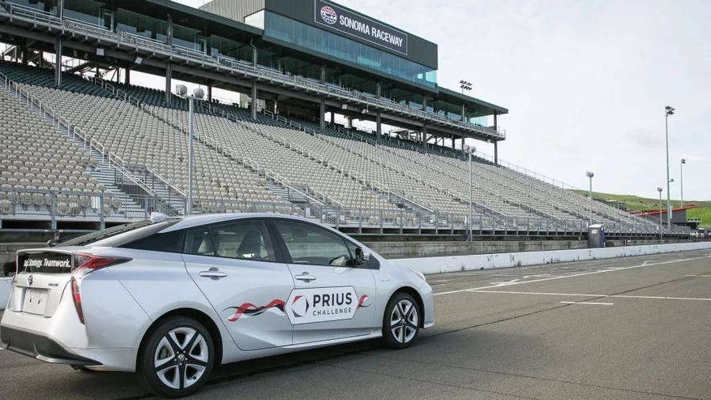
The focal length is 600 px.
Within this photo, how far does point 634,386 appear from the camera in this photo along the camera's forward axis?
5.16m

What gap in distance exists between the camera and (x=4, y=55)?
3936 cm

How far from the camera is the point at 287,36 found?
4729 centimetres

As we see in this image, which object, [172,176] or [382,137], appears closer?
[172,176]

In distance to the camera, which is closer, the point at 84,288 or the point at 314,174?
the point at 84,288

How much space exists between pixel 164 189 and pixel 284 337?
60.4 feet

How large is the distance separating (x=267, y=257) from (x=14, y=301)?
225 centimetres

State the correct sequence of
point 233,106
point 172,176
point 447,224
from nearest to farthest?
point 172,176 → point 447,224 → point 233,106

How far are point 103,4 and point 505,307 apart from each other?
117 ft

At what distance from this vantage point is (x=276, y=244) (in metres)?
5.99

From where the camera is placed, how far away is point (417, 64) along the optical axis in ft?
196

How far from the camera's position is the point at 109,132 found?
1105 inches

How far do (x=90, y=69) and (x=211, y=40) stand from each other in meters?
8.65

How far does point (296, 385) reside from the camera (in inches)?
210

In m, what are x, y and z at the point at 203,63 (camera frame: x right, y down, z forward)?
(-10.36, -9.31, 40.91)

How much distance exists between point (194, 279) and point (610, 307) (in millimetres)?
7925

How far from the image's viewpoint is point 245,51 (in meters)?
46.0

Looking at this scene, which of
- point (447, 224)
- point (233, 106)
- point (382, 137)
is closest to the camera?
point (447, 224)

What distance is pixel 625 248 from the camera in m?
35.4

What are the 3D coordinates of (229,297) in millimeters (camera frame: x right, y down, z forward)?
(-1132, 871, 5344)

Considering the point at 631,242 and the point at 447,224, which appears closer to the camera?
the point at 447,224

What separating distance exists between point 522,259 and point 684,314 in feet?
55.9

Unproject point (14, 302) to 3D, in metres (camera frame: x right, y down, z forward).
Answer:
(-3.04, 0.91, 5.33)
